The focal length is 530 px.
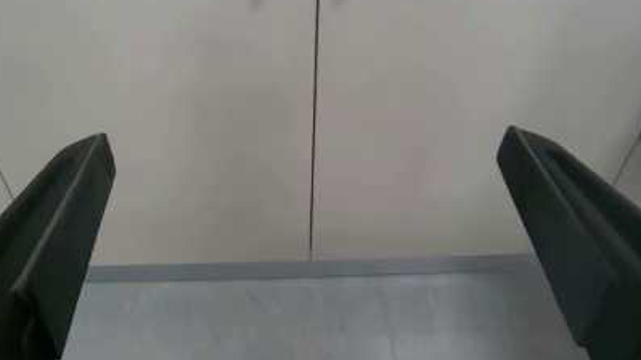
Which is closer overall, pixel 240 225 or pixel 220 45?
pixel 220 45

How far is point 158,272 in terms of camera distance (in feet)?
3.07

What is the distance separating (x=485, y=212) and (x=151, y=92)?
0.49 metres

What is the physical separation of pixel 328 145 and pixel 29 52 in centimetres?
35.8

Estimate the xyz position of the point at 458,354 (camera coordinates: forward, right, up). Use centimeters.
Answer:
(86.9, 21.7, -27.9)

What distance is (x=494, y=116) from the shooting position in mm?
652

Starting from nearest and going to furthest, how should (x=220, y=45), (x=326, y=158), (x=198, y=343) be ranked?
1. (x=220, y=45)
2. (x=326, y=158)
3. (x=198, y=343)

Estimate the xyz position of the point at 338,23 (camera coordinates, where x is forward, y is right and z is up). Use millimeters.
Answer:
(542, 16, 161)

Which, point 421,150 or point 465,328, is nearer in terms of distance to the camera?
point 421,150

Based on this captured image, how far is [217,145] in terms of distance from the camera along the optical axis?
646 mm

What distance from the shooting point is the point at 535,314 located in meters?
0.92

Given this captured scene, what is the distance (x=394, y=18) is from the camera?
54.5 cm

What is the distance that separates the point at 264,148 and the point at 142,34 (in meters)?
0.20

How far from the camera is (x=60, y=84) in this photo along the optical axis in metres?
0.56

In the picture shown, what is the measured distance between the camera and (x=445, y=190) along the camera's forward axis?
738mm

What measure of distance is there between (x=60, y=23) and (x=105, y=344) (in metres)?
0.57

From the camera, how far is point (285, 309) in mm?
915
